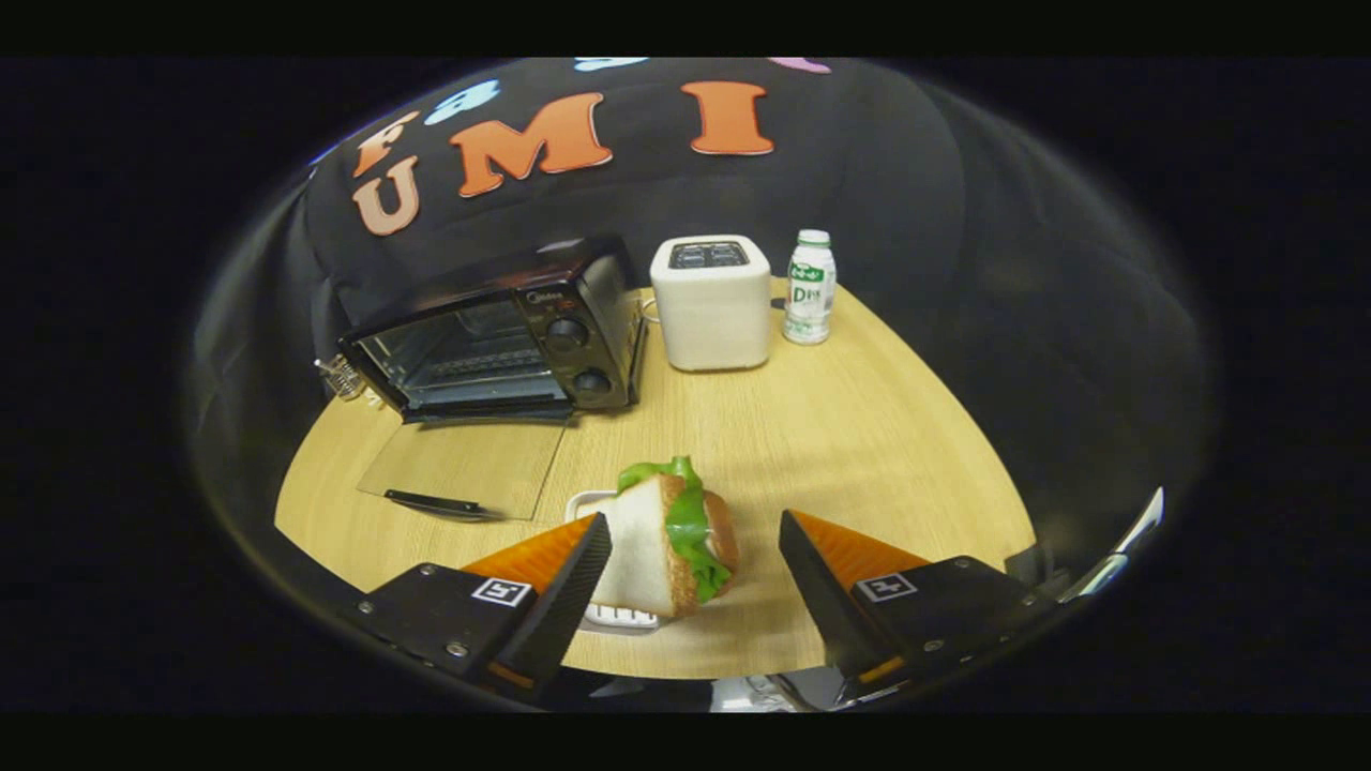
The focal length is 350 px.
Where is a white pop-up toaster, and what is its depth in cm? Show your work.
Pixel: (712, 303)
Edge pixels: (657, 306), (770, 300)
Size in the image = √((770 − 657)² + (306 − 300)²) = 113 px
Real size ≈ 11.4 cm
Distance = focal length × real size / size in the image = 350 × 11.4 / 113 = 35.3 cm
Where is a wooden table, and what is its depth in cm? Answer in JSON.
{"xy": [857, 450], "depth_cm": 30.8}
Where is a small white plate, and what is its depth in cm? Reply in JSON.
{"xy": [619, 615], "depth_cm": 21.9}
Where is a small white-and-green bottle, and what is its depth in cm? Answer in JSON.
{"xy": [810, 287], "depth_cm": 37.3}
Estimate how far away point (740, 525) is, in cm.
27.2
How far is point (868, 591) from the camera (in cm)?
7.1
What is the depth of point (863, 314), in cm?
47.5
